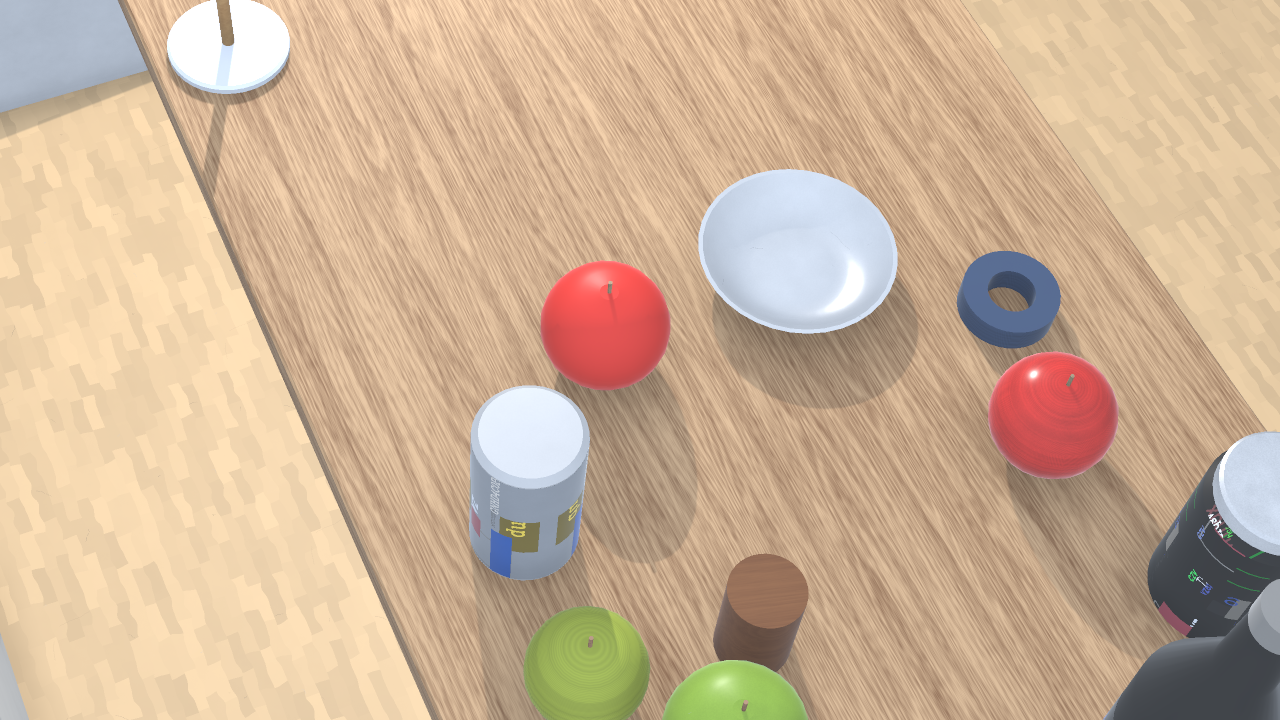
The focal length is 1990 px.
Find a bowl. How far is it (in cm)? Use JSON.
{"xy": [797, 251], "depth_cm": 132.6}
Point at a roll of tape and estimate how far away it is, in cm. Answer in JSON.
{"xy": [1002, 320], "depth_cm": 129.1}
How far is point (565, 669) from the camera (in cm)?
109.1
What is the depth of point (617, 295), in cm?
121.0
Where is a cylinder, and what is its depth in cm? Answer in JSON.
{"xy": [761, 611], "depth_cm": 111.1}
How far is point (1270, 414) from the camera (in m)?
2.413
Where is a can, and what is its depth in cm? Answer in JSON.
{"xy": [527, 481], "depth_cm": 108.4}
